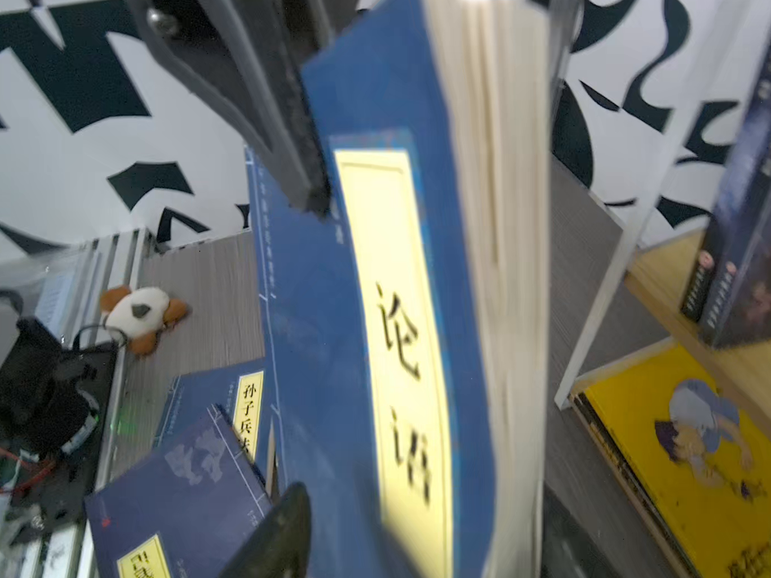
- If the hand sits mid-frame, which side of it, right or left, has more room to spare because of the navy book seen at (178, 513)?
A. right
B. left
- A.
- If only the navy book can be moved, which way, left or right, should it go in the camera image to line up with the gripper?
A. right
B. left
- A.
